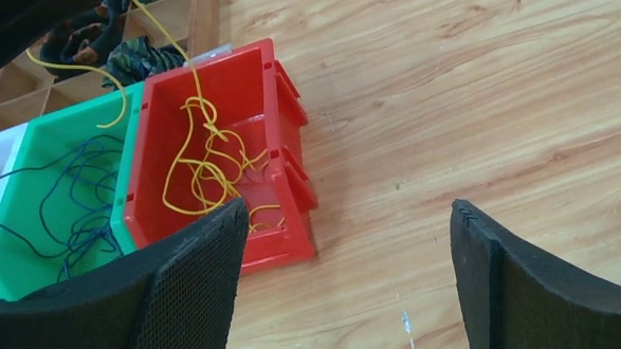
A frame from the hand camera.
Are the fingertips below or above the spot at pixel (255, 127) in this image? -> Below.
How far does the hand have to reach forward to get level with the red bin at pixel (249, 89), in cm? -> 22.9 centimetres.
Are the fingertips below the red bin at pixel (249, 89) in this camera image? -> Yes.
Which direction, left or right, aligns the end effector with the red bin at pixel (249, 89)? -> Left.
